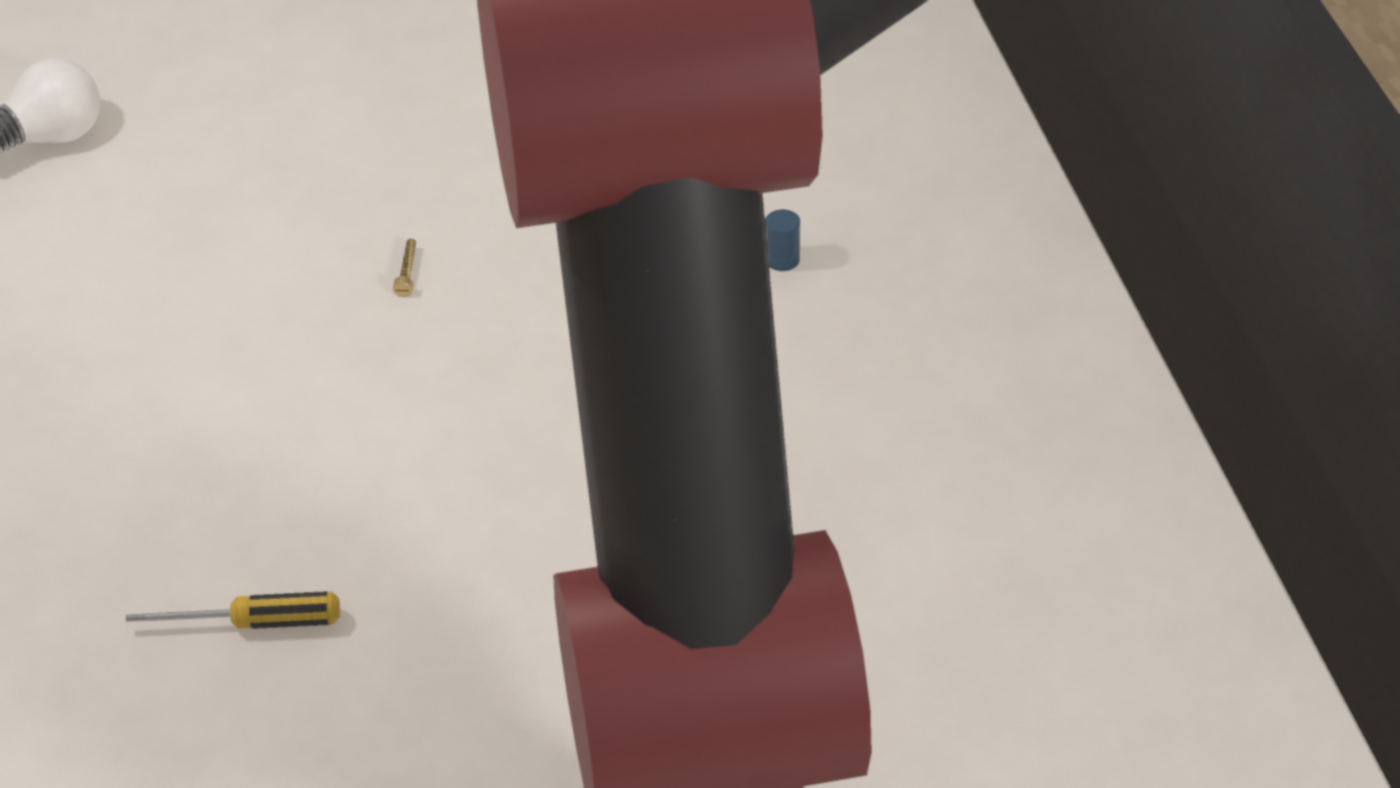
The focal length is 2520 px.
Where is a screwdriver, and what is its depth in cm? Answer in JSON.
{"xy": [265, 611], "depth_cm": 124.8}
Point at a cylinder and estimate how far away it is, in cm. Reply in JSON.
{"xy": [783, 239], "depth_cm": 142.2}
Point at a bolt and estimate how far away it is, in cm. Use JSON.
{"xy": [404, 279], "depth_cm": 142.5}
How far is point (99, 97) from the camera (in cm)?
152.4
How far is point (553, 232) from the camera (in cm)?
146.7
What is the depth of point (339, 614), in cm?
125.9
